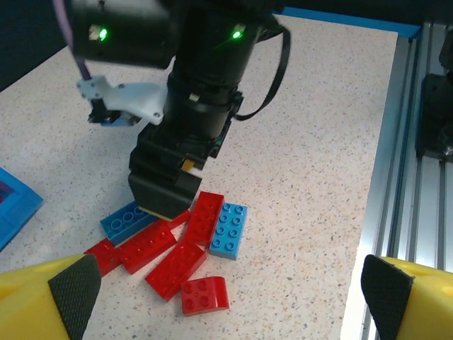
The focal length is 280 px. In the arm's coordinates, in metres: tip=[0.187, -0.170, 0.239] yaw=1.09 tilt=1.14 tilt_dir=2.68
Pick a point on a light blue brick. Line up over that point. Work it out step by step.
Light blue brick: pixel (228, 229)
Spot straight below the gripper: below the image
Gap right in the image: about -0.014 m
Gap up in the image: about 0.116 m
Image right, in the arm's axes = (cos(yaw), sin(yaw)) = (cos(1.09), sin(1.09)) = (0.462, 0.887)
Image up, in the arm's axes = (-sin(yaw), cos(yaw)) = (-0.887, 0.462)
Move = gap right * image right + gap up * image up = -0.014 * (0.462, 0.887) + 0.116 * (-0.887, 0.462) = (-0.109, 0.041) m
New position = tip + move = (0.187, -0.170) + (-0.109, 0.041) = (0.078, -0.129) m
Length of the move = sqrt((-0.109)^2 + 0.041^2) = 0.116 m
Lined up before the move (within 0.02 m)? 0.116 >= 0.02, so no
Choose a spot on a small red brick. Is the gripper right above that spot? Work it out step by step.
Small red brick: pixel (204, 296)
Spot straight below the gripper: below the image
Gap right in the image: about -0.038 m
Gap up in the image: about 0.041 m
Image right, in the arm's axes = (cos(yaw), sin(yaw)) = (cos(1.09), sin(1.09)) = (0.462, 0.887)
Image up, in the arm's axes = (-sin(yaw), cos(yaw)) = (-0.887, 0.462)
Move = gap right * image right + gap up * image up = -0.038 * (0.462, 0.887) + 0.041 * (-0.887, 0.462) = (-0.054, -0.015) m
New position = tip + move = (0.187, -0.170) + (-0.054, -0.015) = (0.133, -0.185) m
Length of the move = sqrt((-0.054)^2 + (-0.015)^2) = 0.056 m
Lined up (within 0.02 m)? 0.056 >= 0.02, so no
